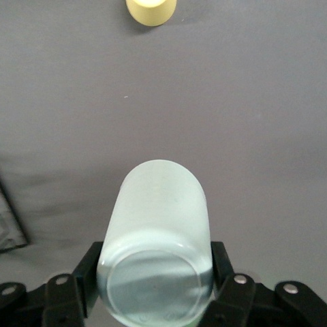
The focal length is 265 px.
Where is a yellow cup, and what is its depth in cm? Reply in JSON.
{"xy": [150, 10], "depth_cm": 34.0}
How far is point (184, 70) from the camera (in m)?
0.432
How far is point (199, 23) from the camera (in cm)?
41.0
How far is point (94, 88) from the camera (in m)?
0.438
